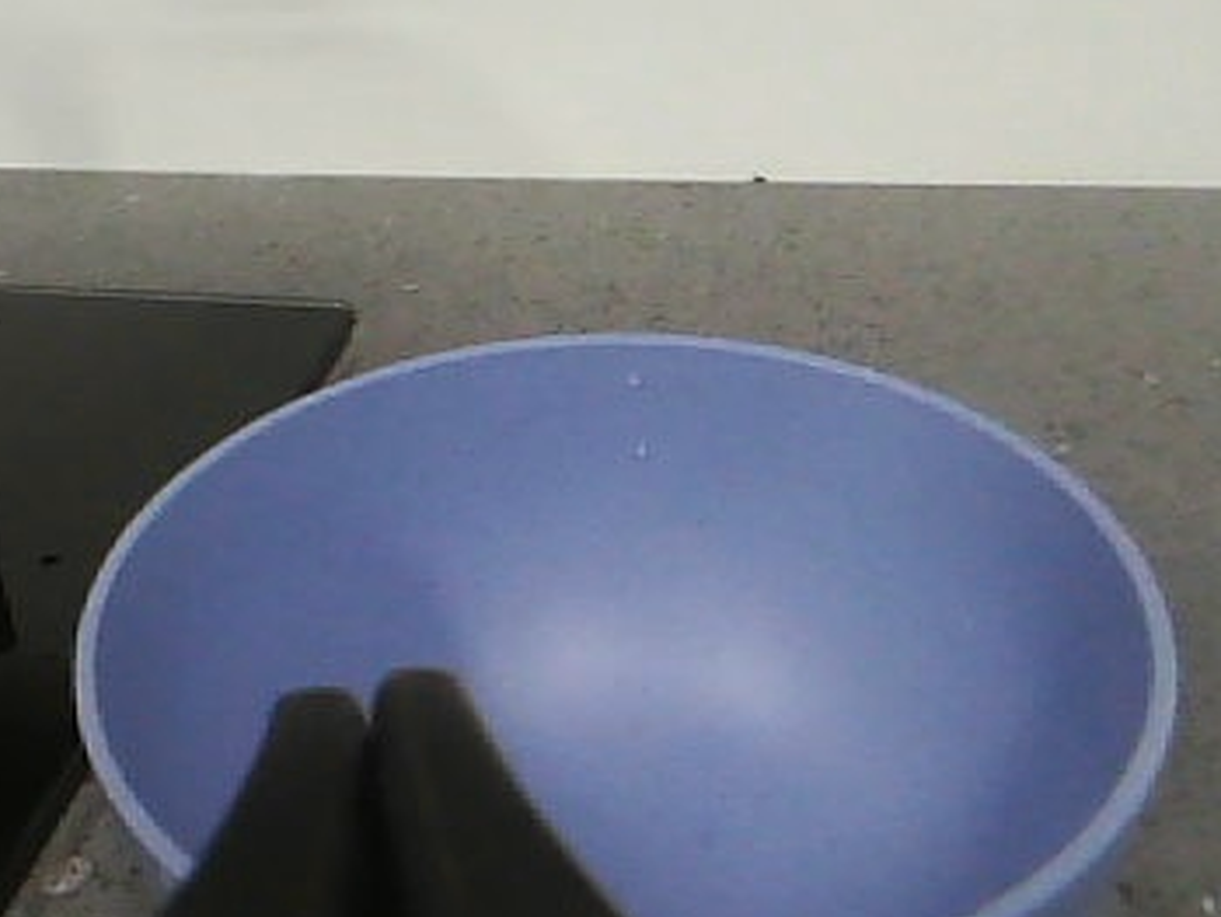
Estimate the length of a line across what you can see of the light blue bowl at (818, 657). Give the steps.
Physical span ≈ 14.7 cm
Edge pixels: (162, 492), (1126, 842)
Apparent span = √((1126 − 162)² + (842 − 492)²) = 1026 px
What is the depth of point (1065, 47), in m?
0.49
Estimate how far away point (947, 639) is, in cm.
28.3
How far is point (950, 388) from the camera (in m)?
0.42
